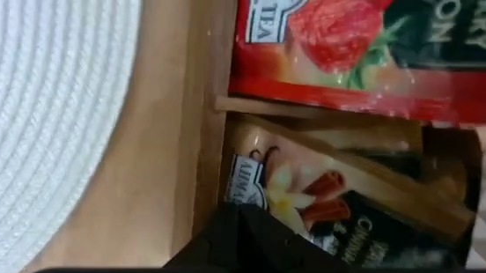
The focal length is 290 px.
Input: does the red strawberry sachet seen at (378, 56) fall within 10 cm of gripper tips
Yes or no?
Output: Yes.
